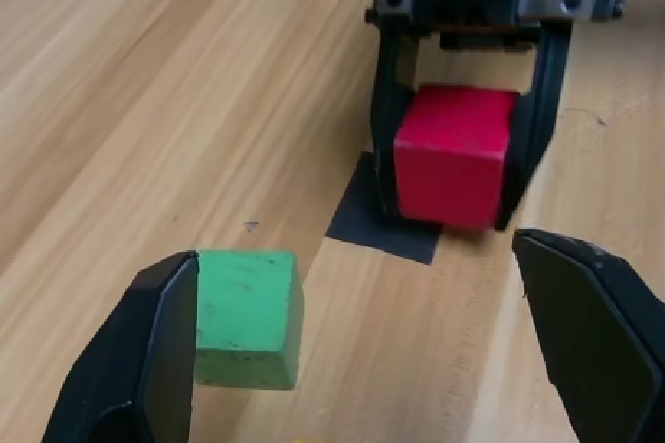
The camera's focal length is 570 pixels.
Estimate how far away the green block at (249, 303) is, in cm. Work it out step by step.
True span ≈ 5.3 cm
Edge pixels: (247, 388), (251, 251)
Span in the image = √((251 − 247)² + (388 − 251)²) = 137 px
Depth = focal length × true span ÷ span in the image = 570 × 5.3 ÷ 137 = 22.1 cm
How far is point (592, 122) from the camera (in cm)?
28.2
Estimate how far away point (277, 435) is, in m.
0.212
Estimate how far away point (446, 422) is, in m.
0.208
